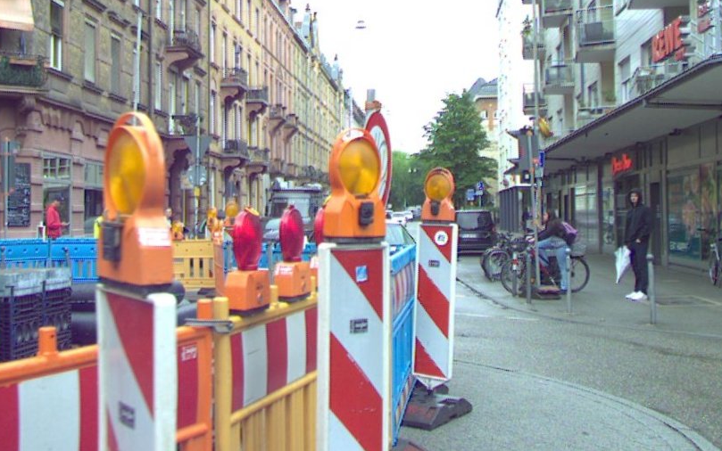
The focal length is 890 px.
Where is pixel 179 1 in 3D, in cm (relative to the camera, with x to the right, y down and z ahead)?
(-772, -921, 3675)

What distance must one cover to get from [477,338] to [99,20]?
20.4 meters

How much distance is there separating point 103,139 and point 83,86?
2261 millimetres

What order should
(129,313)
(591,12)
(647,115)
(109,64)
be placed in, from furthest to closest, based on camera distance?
(591,12) > (109,64) > (647,115) > (129,313)

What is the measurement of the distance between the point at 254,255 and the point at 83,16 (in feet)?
82.5

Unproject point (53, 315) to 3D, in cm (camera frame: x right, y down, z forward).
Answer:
(-230, 66, 638)

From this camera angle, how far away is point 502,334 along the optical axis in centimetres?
1138

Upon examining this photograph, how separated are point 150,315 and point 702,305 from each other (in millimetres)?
10362

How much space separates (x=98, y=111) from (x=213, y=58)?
17.4 metres

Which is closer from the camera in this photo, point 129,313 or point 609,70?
point 129,313

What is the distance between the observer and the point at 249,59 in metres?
52.9

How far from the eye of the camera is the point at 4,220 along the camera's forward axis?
21638 millimetres

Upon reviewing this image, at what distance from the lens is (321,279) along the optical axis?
9.81 m

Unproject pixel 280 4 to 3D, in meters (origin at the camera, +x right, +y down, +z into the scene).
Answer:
(-6.31, -16.37, 67.52)

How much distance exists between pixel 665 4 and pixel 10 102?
1649 centimetres

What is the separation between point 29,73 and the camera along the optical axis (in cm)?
2126

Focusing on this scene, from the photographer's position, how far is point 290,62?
6892 centimetres

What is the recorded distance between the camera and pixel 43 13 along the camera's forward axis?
22.8 m

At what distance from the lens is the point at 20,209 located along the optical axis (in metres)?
21.9

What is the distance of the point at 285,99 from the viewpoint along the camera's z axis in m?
66.6

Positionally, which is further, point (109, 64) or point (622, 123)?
point (109, 64)

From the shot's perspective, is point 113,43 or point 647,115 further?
point 113,43

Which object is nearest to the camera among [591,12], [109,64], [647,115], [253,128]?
[647,115]
